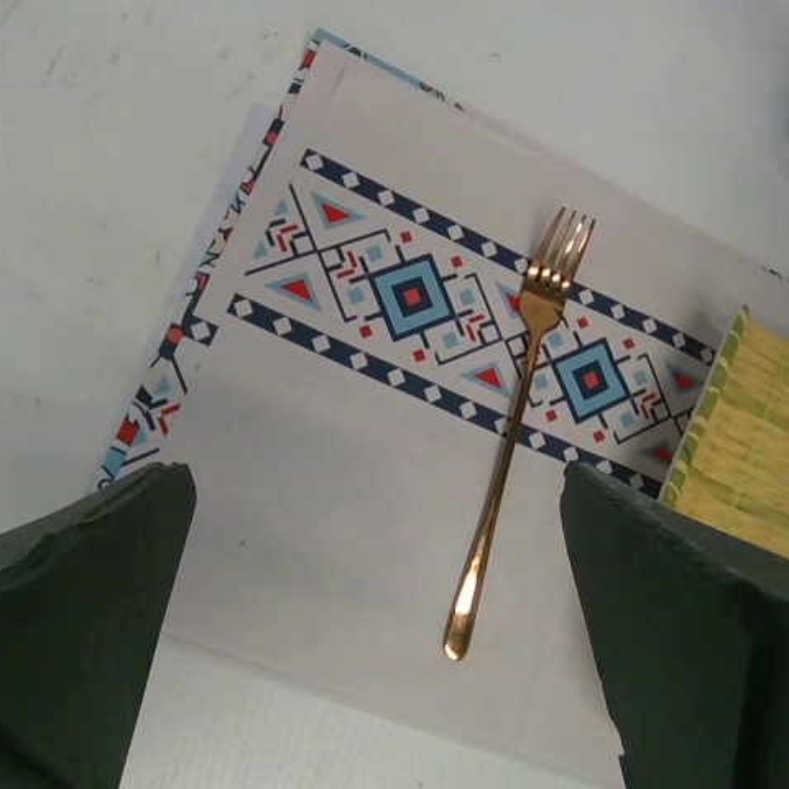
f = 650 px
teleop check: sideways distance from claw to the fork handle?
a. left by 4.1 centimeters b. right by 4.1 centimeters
b
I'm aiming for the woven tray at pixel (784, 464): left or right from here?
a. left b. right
b
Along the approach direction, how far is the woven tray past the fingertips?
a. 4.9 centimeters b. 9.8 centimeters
b
